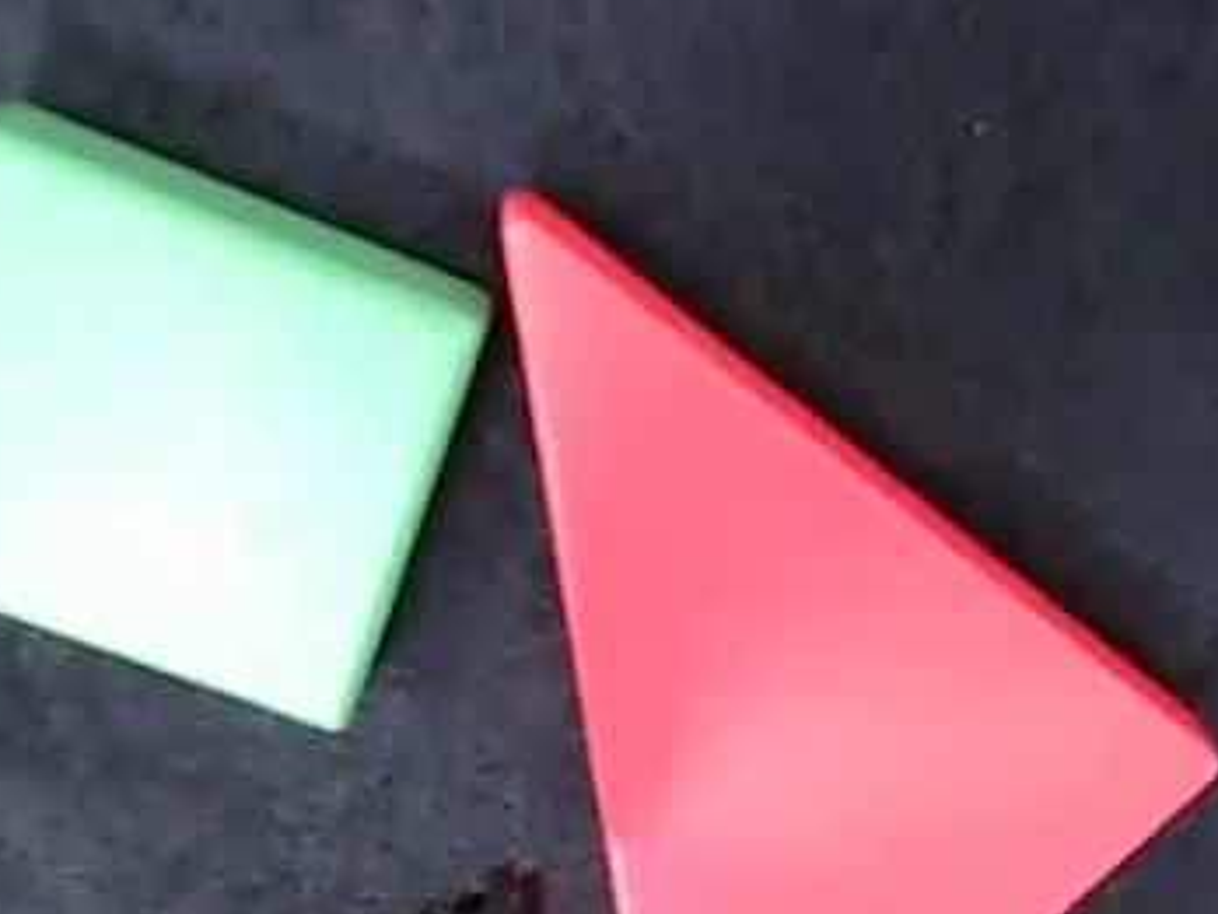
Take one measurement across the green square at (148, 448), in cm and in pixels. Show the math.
Physical span ≈ 3.7 cm
Edge pixels: (80, 641), (241, 189)
Span in the image = √((241 - 80)² + (641 - 189)²) = 480 px
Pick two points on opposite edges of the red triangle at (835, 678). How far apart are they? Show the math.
Physical span ≈ 4.2 cm
Edge pixels: (583, 721), (1097, 635)
Span in the image = √((1097 - 583)² + (721 - 635)²) = 521 px
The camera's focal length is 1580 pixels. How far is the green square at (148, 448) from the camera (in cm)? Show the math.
Depth = focal length × physical span / span in the image = 1580 × 3.7 / 480 = 12.2 cm
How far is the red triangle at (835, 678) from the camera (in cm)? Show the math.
Depth = focal length × physical span / span in the image = 1580 × 4.2 / 521 = 12.7 cm
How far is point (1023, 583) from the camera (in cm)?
12.5
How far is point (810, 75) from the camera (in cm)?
10.8
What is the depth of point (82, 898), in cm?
14.9
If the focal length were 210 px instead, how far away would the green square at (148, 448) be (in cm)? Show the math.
Depth = focal length × physical span / span in the image = 210 × 3.7 / 480 = 1.6 cm
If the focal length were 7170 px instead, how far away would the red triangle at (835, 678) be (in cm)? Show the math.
Depth = focal length × physical span / span in the image = 7170 × 4.2 / 521 = 57.8 cm
